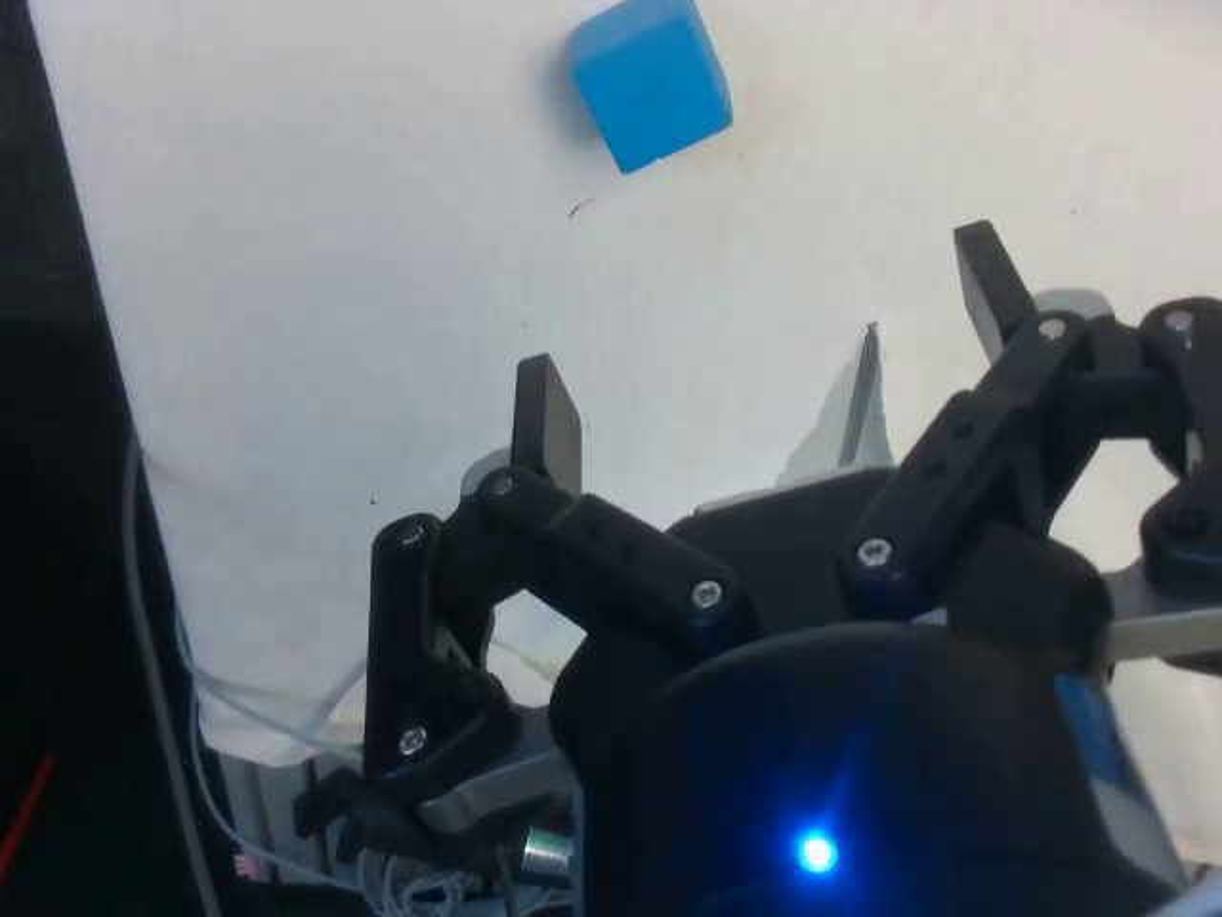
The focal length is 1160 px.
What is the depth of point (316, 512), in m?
0.66
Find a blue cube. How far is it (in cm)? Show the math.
Pixel: (646, 67)
Edge pixels: (588, 105), (711, 48)
Size in the image = sqrt((711 - 588)^2 + (105 - 48)^2) = 136 px
Physical size: about 5.2 cm
Depth = focal length * physical size / size in the image = 1160 * 5.2 / 136 = 44.4 cm
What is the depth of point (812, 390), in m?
0.60
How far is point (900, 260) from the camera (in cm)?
55.3
